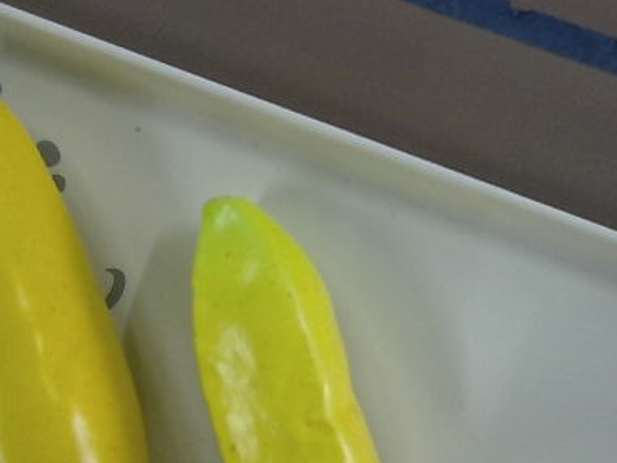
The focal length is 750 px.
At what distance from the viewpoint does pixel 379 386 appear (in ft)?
0.662

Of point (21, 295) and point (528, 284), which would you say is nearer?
point (21, 295)

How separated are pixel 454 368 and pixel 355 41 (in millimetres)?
92

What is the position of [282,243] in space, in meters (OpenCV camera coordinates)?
(-0.006, 0.003, 0.184)

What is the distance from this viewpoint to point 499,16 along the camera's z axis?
201 mm

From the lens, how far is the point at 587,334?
0.644 ft

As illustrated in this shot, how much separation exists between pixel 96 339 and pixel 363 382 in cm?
6.9

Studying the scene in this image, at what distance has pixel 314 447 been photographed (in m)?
0.172

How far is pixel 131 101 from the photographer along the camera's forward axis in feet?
0.679

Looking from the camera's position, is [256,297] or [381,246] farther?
[381,246]

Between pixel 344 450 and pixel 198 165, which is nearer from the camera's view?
pixel 344 450

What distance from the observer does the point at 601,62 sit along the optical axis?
19.9 centimetres

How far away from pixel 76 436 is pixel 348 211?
0.279 feet

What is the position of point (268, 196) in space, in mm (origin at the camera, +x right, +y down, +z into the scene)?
(-11, -9, 205)

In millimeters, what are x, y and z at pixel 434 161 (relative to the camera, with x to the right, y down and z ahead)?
(34, -19, 202)

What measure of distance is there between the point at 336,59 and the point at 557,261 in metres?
0.081

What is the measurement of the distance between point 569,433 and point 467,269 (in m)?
0.050

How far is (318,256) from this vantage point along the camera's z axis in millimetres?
204

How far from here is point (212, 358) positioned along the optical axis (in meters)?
0.179

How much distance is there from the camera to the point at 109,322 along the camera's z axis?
0.192 m

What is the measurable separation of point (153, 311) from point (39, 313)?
37 mm
